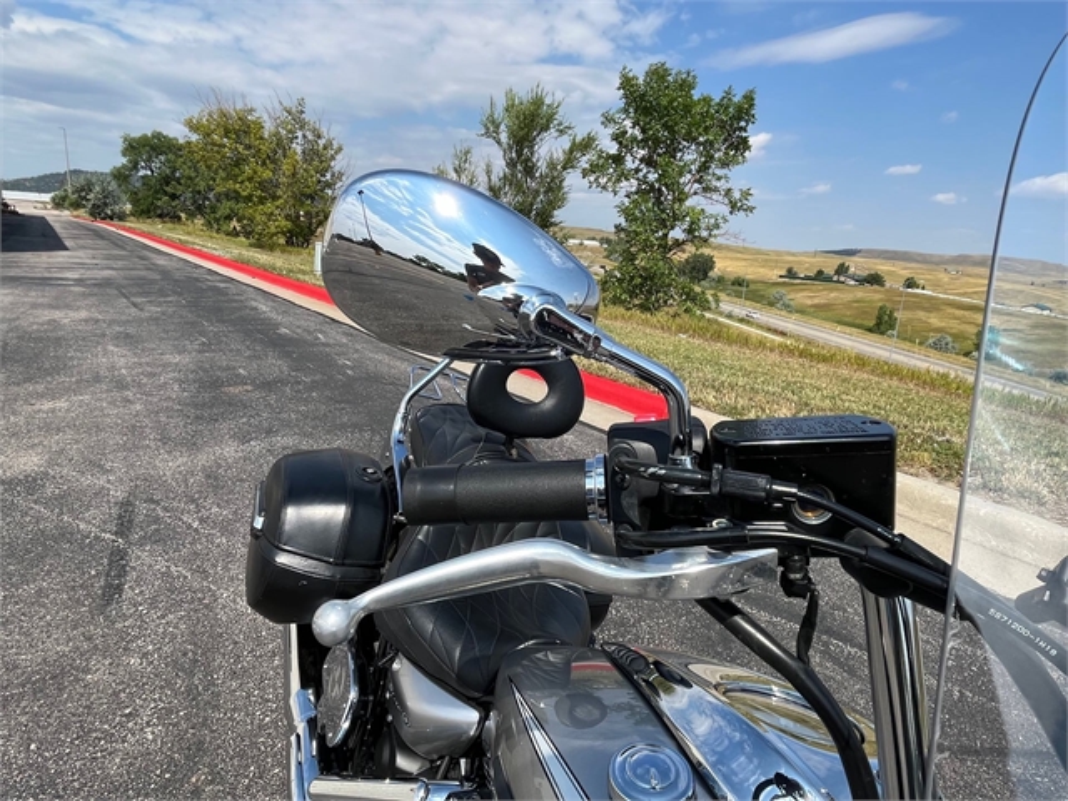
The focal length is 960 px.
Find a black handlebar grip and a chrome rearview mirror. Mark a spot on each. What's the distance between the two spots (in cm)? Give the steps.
Black handlebar grip: pixel (496, 493), depth ≈ 61.2 cm
Chrome rearview mirror: pixel (469, 284), depth ≈ 61.9 cm
Gap across the image ≈ 13.5 cm
Depth gap = 61.9 − 61.2 = 0.7 cm
Straight-line distance = √(gap across the image² + depth gap²) = √(13.5² + 0.7²) = 13.5 cm
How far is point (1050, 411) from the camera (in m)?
0.59
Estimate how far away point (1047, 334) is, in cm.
59.5
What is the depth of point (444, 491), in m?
0.61
